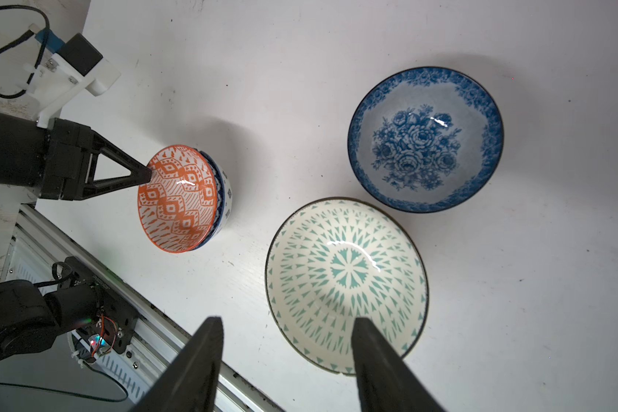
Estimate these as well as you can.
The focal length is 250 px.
Aligning the fingers with the blue-and-white rose-patterned ceramic bowl at pixel (426, 127), as seen in the wrist camera, takes a vertical move of 3 cm up.
The along-axis distance from the fingertips to the blue-and-white rose-patterned ceramic bowl at pixel (426, 127) works out to 19 cm.
Lining my fingers up with the blue-and-white rose-patterned ceramic bowl at pixel (426, 127) takes a sideways move of 14 cm right.
